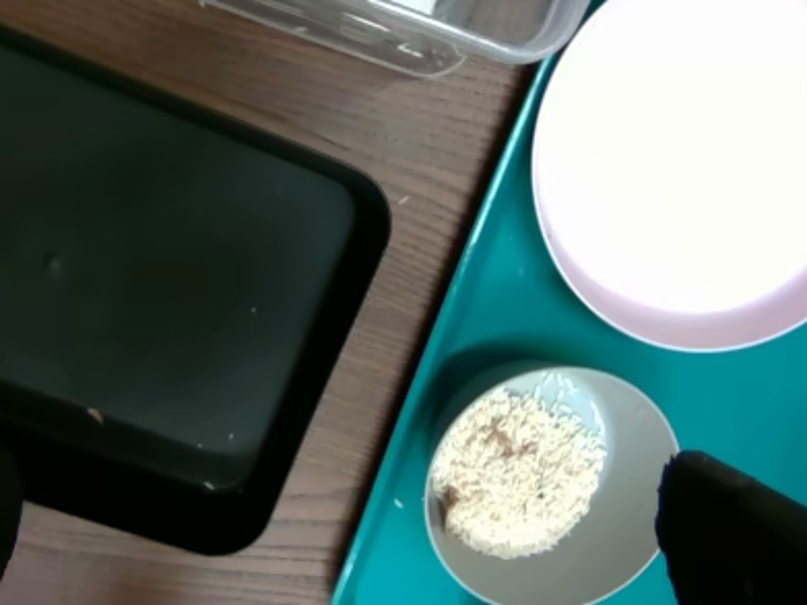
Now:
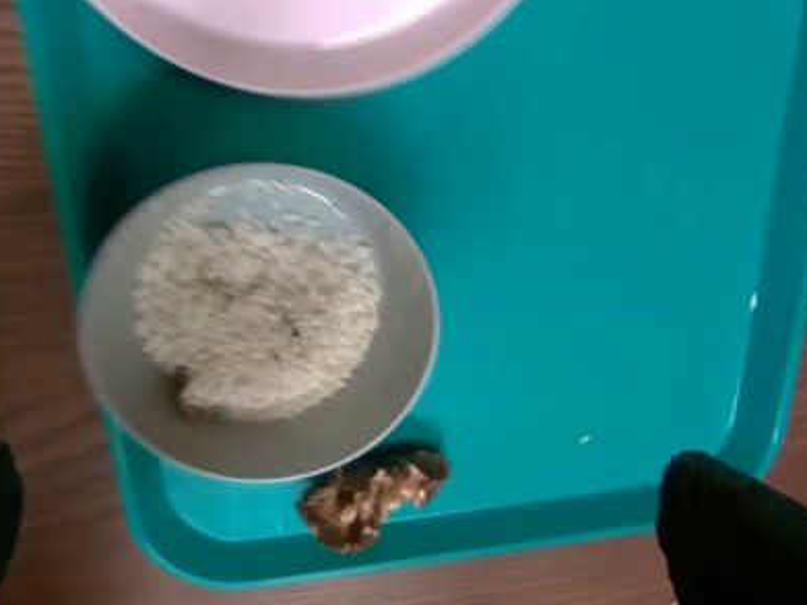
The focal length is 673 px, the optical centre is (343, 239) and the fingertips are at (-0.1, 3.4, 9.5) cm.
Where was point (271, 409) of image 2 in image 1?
[498, 547]
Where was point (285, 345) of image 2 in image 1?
[532, 503]
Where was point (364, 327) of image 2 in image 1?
[578, 509]
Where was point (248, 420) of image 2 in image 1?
[477, 549]
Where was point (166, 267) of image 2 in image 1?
[474, 410]
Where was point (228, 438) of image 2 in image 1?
[461, 556]
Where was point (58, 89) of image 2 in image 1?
[470, 271]
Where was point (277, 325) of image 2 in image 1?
[533, 485]
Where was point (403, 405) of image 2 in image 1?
[594, 597]
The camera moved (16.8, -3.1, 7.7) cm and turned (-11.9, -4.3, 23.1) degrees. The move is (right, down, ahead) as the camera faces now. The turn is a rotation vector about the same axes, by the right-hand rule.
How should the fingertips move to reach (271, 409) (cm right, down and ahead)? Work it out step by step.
In image 1: (498, 547)
Lens distortion: small
With the camera's turn undone = (498, 547) rotated by (11.9, 4.3, -23.1) degrees = (619, 309)
Shift in x = 619 - 271 = 348 px
Pixels from centre = 619 - 343 = 276 px
Depth = (focal length * move right - pixels from centre * move ahead) / shift = (673 * 16.8 - 276 * 7.7) / 348 = (11306.4 - 2125.2) / 348 = 9181.2 / 348 = 26.4 cm
Right of the camera = (x - centre x) * depth / focal length = (271 - 343) * 26.4 / 673 = -2.8 cm
Down from the camera = (y - centre y) * depth / focal length = (409 - 239) * 26.4 / 673 = 6.7 cm
From the fingertips = (right, down, depth) - fingertips = (-2.8, 6.7, 26.4) - (-0.1, 3.4, 9.5) = (-2.7, 3.3, 16.9) cm
Between the fingers? no
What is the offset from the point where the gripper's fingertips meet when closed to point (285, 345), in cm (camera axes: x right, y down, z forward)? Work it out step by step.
In image 1: (532, 503)
Lens distortion: small
With the camera's turn undone = (532, 503) rotated by (11.9, 4.3, -23.1) degrees = (637, 259)
Shift in x = 637 - 285 = 352 px
Pixels from centre = 637 - 343 = 294 px
Depth = (focal length * move right - pixels from centre * move ahead) / shift = (673 * 16.8 - 294 * 7.7) / 352 = (11306.4 - 2263.8) / 352 = 9042.6 / 352 = 25.7 cm
Right of the camera = (x - centre x) * depth / focal length = (285 - 343) * 25.7 / 673 = -2.2 cm
Down from the camera = (y - centre y) * depth / focal length = (345 - 239) * 25.7 / 673 = 4.0 cm
From the fingertips = (right, down, depth) - fingertips = (-2.2, 4.0, 25.7) - (-0.1, 3.4, 9.5) = (-2.1, 0.6, 16.2) cm
Between the fingers? no
